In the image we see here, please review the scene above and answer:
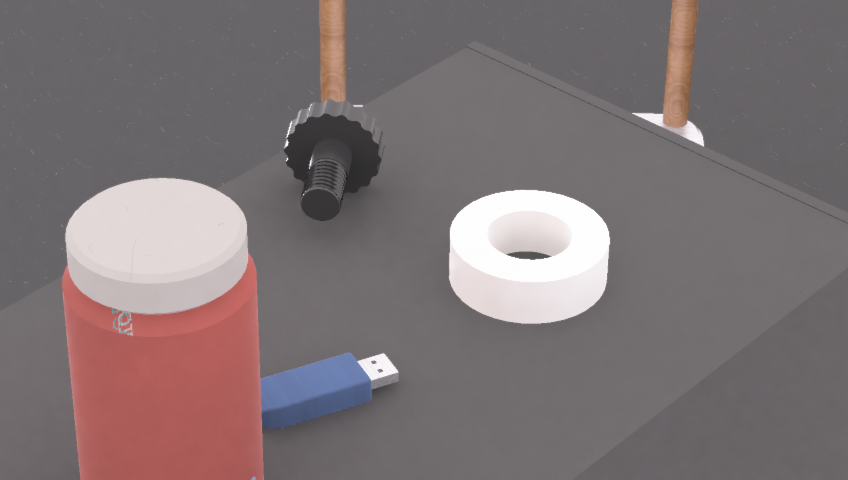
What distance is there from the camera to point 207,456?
73.4 cm

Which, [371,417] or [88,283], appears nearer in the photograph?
[88,283]

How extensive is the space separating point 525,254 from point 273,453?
14.9 cm

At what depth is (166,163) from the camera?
3.36m

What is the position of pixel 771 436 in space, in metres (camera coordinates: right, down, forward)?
(0.134, 0.076, 0.903)

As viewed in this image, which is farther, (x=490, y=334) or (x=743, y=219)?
(x=743, y=219)

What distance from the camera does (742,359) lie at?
2.807ft

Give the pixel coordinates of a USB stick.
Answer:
(322,388)

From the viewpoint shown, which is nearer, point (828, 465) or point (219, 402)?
point (219, 402)

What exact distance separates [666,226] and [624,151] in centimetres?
5.5

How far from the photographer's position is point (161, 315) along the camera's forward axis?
0.70m

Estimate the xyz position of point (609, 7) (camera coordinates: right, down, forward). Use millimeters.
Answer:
(296, -371, 3742)

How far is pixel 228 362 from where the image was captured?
720mm

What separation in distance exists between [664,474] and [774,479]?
93mm

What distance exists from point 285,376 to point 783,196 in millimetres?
232

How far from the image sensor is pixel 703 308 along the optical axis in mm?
872

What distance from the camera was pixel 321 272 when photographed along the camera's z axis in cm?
88.7

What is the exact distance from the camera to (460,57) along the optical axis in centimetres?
101.8

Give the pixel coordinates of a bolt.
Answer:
(332, 154)
